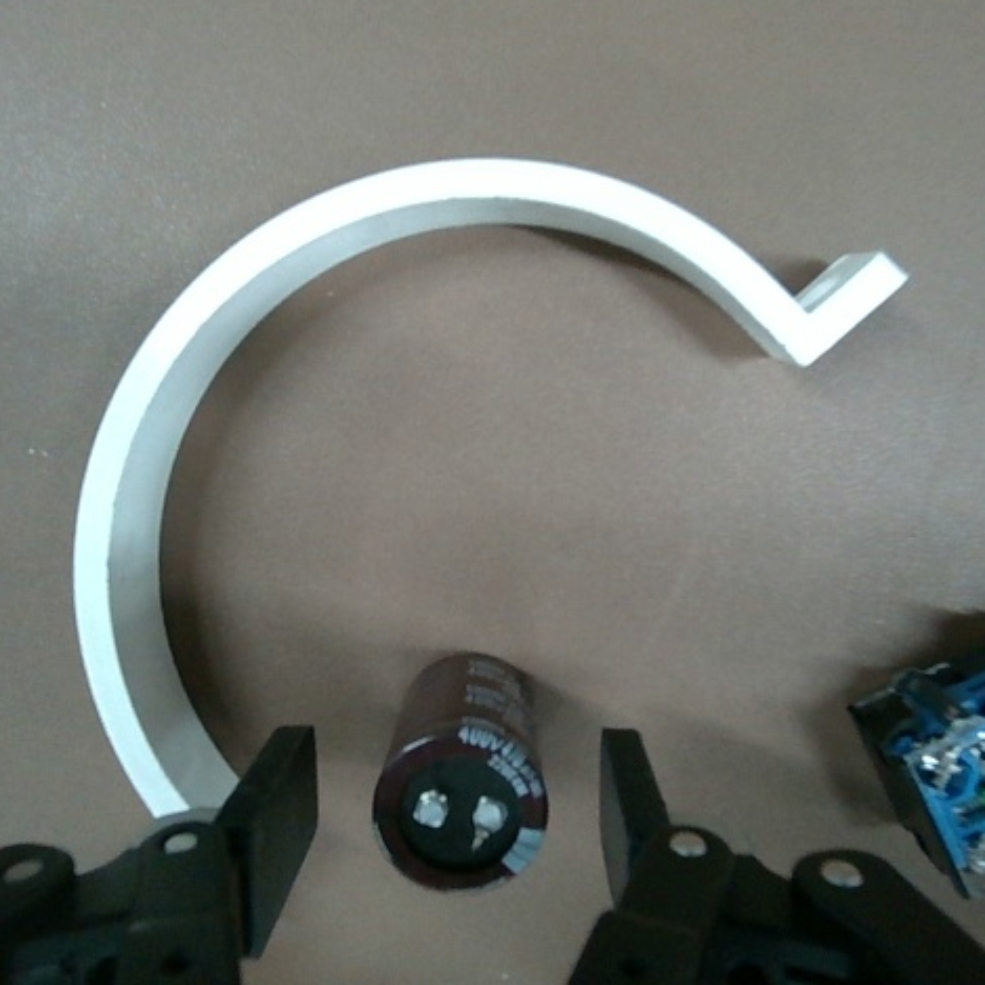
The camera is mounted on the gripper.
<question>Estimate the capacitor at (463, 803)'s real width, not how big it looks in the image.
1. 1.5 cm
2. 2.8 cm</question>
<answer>2.</answer>
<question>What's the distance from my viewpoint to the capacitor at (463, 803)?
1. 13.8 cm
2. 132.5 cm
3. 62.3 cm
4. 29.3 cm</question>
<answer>1.</answer>
